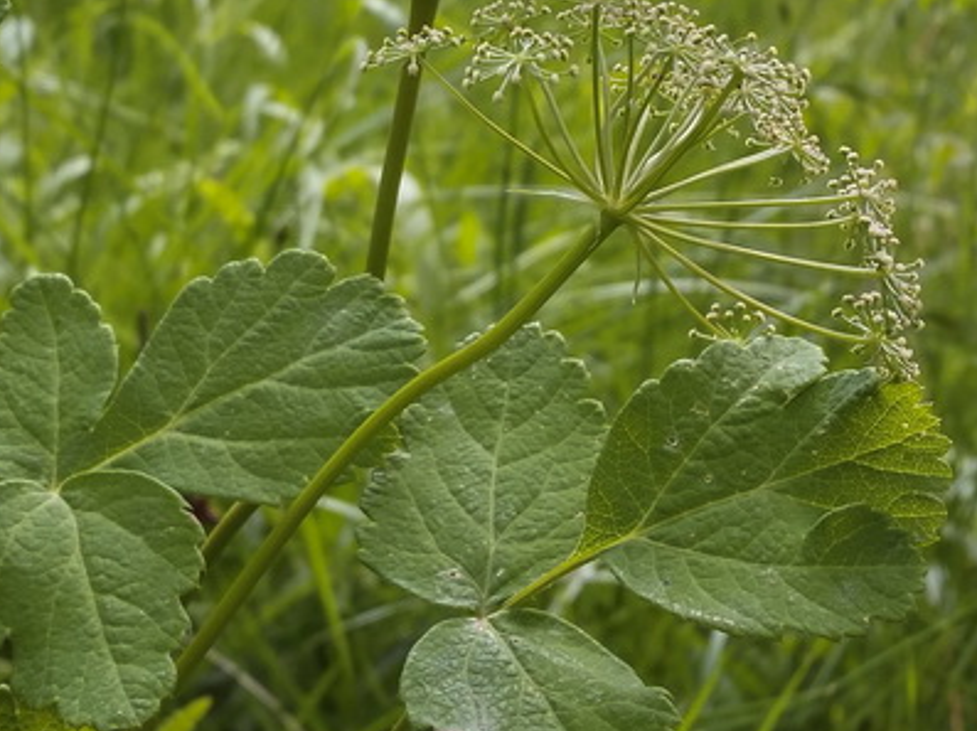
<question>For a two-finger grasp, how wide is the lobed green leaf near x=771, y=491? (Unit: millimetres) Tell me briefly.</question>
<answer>It measures about 41 mm.</answer>
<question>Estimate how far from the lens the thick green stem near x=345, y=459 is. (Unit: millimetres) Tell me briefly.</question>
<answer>304 mm, roughly.</answer>
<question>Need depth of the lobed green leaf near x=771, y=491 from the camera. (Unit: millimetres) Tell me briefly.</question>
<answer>I'd say 311 mm.</answer>
